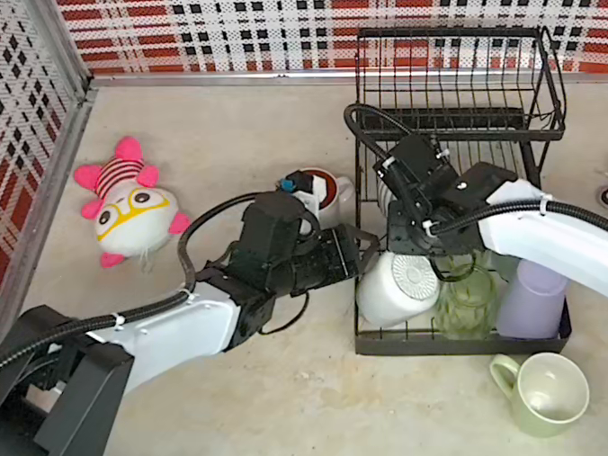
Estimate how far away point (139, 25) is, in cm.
119.5
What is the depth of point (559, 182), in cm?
108.5
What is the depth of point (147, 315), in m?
0.541
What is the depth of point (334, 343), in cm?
91.1
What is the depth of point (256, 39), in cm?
123.8
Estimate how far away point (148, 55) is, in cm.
125.7
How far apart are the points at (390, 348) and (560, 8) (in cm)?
67.2
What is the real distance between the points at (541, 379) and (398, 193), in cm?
29.1
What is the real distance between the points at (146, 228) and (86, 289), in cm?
12.8
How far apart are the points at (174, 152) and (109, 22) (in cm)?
27.6
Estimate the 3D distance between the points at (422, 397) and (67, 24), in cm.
87.2
